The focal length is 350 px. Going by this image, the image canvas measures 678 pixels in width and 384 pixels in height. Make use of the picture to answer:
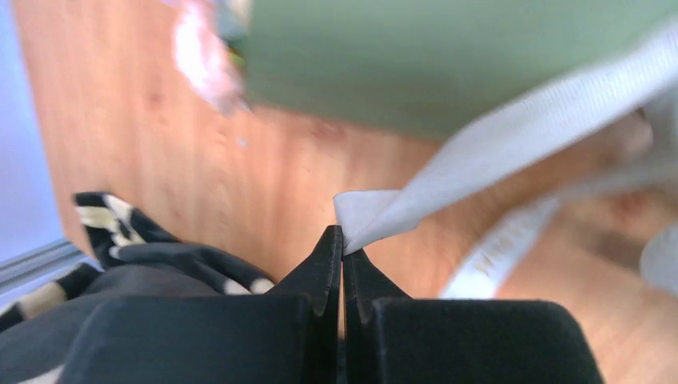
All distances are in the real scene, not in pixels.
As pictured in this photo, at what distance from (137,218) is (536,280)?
37.8cm

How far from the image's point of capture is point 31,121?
44.2cm

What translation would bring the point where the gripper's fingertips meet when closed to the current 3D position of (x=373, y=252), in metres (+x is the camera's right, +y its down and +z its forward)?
(0.021, 0.021, 0.092)

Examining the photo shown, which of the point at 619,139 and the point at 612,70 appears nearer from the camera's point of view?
the point at 612,70

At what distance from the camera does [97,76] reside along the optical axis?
32.3 centimetres

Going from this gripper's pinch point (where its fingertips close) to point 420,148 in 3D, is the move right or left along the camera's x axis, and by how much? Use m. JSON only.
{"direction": "right", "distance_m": 0.044}

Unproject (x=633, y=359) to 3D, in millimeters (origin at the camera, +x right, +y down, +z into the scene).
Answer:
(155, 88, 183)

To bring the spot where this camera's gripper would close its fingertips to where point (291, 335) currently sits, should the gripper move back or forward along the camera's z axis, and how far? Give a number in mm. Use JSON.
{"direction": "back", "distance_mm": 116}

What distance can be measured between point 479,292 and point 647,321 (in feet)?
0.265

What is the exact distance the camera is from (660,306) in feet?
0.552

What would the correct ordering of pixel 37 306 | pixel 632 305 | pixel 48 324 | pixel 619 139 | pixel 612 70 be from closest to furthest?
pixel 612 70, pixel 619 139, pixel 632 305, pixel 48 324, pixel 37 306

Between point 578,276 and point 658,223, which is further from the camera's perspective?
point 578,276

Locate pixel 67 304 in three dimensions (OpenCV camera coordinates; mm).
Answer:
(-194, 76, 238)

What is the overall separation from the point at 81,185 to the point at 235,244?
256 mm

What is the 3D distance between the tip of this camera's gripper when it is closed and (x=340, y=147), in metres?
0.088

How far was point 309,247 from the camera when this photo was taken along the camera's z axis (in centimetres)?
27.0

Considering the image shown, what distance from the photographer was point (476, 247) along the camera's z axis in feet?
0.665

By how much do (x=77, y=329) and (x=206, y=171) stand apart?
142mm

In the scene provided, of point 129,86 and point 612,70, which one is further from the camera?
point 129,86

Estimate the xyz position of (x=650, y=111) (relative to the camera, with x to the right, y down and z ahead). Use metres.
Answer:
(0.125, -0.034, 0.140)

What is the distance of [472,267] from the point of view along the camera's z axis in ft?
0.684

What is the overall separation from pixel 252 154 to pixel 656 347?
0.886 ft

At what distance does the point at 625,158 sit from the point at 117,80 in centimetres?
37.9

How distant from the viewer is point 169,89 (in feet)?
0.921

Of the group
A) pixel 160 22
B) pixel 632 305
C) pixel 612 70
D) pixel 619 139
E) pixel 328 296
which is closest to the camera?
pixel 328 296

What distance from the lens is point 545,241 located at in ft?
0.599

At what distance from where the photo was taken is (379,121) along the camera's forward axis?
193 millimetres
